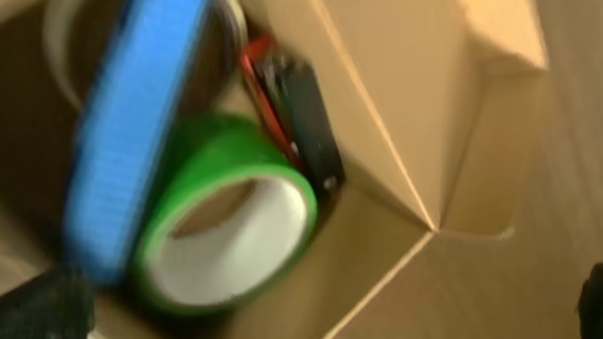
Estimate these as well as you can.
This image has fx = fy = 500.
Determine whether the gripper is lined up with the green roll to a tolerance of 5cm. (yes/no)
No

How far should I advance the hand so its fingertips are level with the green roll? No need to be exact.
16cm

